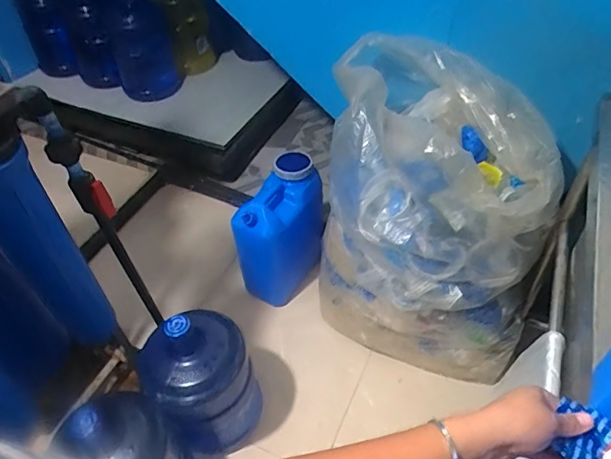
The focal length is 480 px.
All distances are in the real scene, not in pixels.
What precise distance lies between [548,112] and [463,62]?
0.831 ft

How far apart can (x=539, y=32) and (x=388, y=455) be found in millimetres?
1125

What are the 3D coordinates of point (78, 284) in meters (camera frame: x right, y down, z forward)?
(-0.517, 0.125, 1.102)

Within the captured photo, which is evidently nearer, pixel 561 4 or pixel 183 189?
pixel 561 4

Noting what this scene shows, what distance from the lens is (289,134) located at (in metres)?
2.33

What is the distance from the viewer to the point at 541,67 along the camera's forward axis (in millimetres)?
1183

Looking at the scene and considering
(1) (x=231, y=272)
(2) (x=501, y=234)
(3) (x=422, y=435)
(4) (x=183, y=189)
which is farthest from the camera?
(4) (x=183, y=189)

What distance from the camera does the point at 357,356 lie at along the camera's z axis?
155.1cm

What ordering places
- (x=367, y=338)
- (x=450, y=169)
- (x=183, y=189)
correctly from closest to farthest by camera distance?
(x=450, y=169), (x=367, y=338), (x=183, y=189)

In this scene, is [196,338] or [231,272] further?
[231,272]

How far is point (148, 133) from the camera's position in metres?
2.28

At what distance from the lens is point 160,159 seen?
228.3cm

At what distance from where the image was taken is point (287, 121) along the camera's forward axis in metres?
2.33

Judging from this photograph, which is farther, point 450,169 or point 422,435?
point 450,169

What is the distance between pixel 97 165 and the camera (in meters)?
2.40

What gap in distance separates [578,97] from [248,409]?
3.654 feet

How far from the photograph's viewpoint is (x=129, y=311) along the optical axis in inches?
67.25

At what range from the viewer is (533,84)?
119.3 cm

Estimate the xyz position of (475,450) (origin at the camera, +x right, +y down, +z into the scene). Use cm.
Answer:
(14.4, 18.6, 40.9)

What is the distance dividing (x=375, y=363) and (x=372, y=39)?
3.115 ft

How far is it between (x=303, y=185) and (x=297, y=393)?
682 millimetres

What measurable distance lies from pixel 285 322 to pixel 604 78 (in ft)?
3.75

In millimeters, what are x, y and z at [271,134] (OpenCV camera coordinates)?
(-166, -459, 2337)
